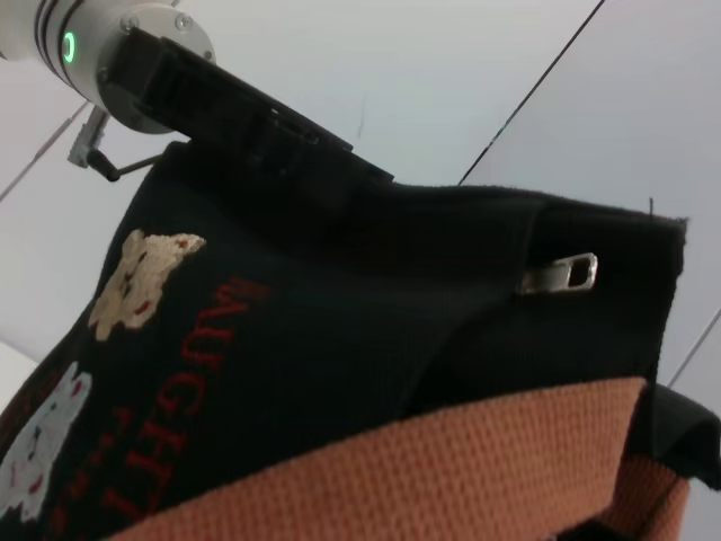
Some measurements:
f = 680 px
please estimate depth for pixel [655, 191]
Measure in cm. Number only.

65.8

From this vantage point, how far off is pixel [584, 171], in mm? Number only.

724

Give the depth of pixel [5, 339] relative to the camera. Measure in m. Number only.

0.640

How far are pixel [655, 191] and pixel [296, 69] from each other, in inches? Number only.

14.6

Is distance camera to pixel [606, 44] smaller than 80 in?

Yep

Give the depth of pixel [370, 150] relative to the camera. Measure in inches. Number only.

29.9

